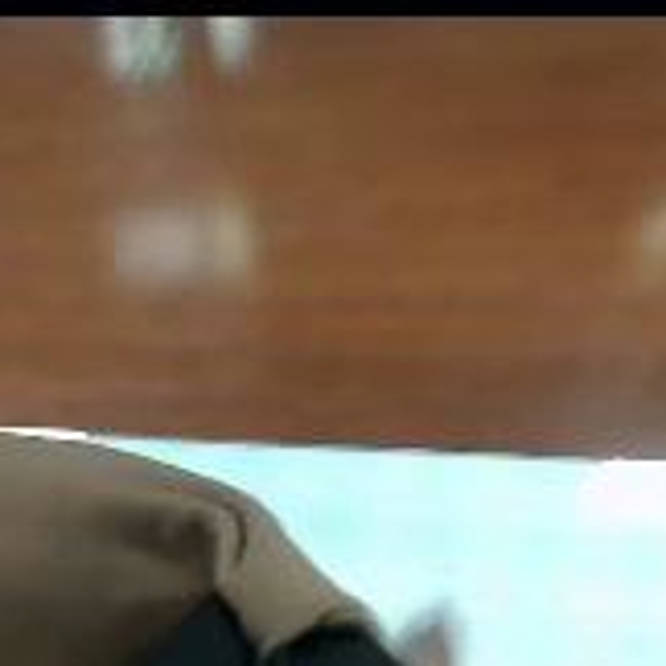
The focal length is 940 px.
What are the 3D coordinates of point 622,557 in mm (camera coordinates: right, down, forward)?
(212, 165, 701)

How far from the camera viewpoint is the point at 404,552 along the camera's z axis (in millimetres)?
721

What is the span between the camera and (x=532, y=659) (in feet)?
2.20

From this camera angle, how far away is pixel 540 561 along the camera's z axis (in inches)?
27.78

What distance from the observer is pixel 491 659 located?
66.8 cm

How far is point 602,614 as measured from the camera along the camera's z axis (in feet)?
2.23

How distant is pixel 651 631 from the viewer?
2.193ft

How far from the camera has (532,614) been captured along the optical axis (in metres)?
0.69

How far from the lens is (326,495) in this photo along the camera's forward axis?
2.474ft

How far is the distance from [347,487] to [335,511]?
24mm

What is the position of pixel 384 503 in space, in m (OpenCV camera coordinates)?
(0.041, 0.135, 0.745)

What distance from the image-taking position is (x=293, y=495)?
75.7cm

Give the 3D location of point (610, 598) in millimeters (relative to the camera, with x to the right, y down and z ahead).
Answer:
(199, 191, 682)
